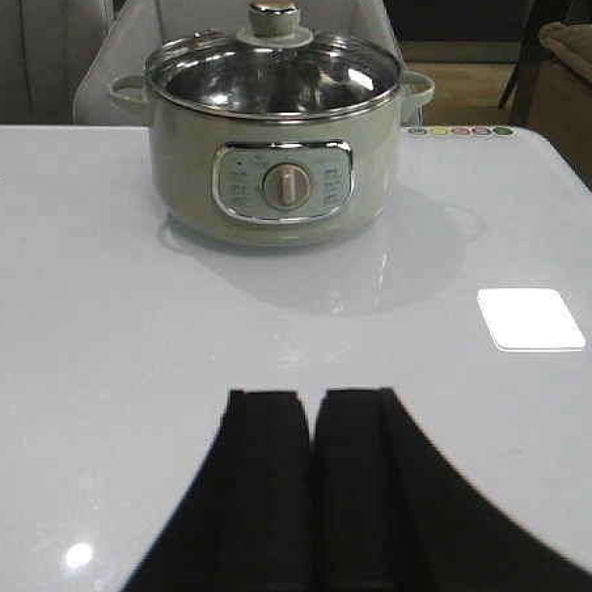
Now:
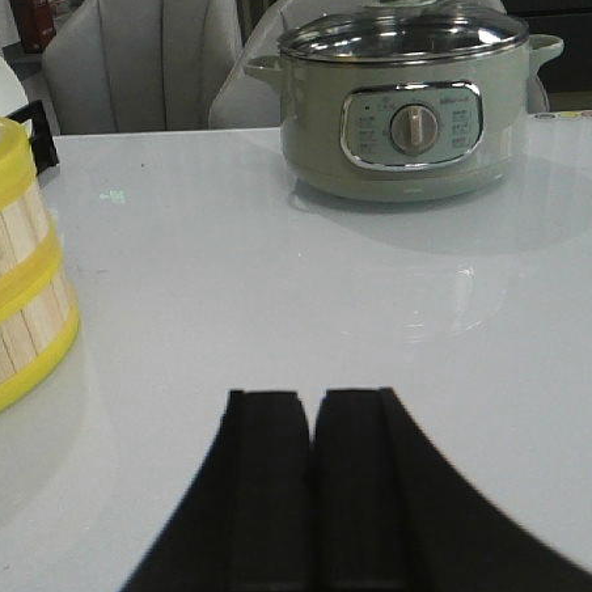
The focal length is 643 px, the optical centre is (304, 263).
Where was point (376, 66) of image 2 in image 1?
[249, 122]
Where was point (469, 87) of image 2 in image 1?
[341, 146]
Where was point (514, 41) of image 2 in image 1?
[388, 95]
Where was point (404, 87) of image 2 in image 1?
[277, 145]
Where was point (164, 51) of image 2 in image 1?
out of view
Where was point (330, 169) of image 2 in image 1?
[203, 215]
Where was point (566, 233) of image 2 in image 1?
[428, 288]
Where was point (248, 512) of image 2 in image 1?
on the gripper
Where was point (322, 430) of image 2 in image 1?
on the gripper
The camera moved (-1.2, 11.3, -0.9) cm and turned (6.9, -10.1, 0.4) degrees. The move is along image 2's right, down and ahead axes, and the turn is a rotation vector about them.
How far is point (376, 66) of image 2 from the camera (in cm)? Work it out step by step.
In image 1: (249, 122)
Lens distortion: small
Without the rotation = (249, 122) rotated by (-6.9, 10.1, -0.4) degrees = (362, 202)
Shift in y = 202 - 66 = 136 px
Pixels from centre = 202 - 263 = -61 px
Depth = (focal length · move down - pixels from centre · move ahead) / shift = (643 · 11.3 - (-61) · (-0.9)) / 136 = (7265.9 - 54.9) / 136 = 7211 / 136 = 53.0 cm
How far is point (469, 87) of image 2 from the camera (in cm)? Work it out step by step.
In image 1: (341, 146)
Lens distortion: small
Without the rotation = (341, 146) rotated by (-6.9, 10.1, -0.4) degrees = (455, 222)
Shift in y = 222 - 87 = 135 px
Pixels from centre = 222 - 263 = -41 px
Depth = (focal length · move down - pixels from centre · move ahead) / shift = (643 · 11.3 - (-41) · (-0.9)) / 135 = (7265.9 - 36.9) / 135 = 7229 / 135 = 53.5 cm
